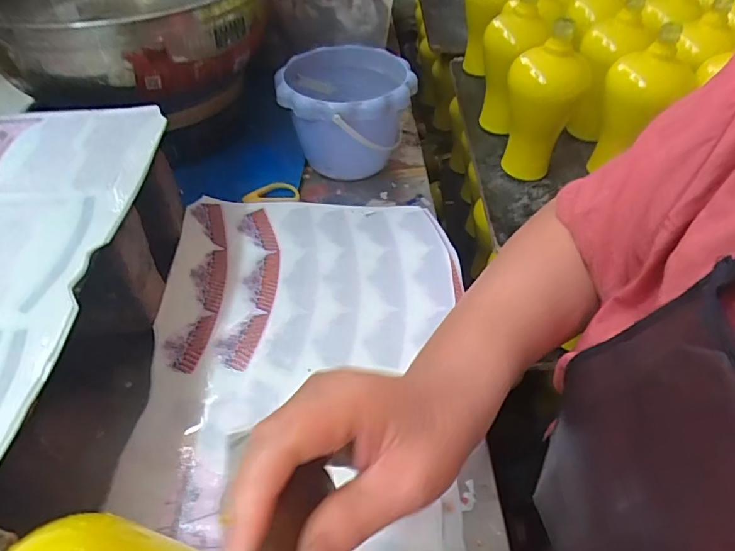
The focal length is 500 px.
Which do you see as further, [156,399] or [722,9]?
[722,9]

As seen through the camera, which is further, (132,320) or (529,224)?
(132,320)

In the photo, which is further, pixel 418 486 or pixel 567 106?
pixel 567 106

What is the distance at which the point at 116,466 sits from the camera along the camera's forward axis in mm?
364

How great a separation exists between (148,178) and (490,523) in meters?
0.372

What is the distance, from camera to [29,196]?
1.217 feet

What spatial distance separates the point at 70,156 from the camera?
0.401 metres

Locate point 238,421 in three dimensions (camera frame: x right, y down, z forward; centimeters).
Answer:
(-10.1, 11.4, 39.0)

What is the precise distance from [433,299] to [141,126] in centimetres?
30.0

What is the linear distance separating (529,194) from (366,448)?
0.596 m

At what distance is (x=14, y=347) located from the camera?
28.1 cm

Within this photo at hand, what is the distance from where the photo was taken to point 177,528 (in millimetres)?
333

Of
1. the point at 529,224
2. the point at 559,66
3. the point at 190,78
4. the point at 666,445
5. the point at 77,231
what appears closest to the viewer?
the point at 666,445

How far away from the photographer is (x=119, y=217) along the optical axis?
1.181 ft

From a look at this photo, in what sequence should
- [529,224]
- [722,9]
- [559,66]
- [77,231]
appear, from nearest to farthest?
1. [77,231]
2. [529,224]
3. [559,66]
4. [722,9]

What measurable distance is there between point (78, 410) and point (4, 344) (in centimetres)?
12.9

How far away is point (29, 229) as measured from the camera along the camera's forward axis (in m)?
0.345

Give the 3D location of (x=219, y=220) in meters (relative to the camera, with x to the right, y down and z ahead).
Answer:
(-0.158, -0.059, 0.531)

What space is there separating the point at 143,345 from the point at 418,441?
30.0 centimetres

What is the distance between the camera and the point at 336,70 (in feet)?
2.070

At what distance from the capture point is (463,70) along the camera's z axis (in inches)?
42.60

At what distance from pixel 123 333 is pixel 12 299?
137 millimetres

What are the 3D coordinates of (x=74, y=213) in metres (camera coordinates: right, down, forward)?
(-0.207, -0.044, 0.353)
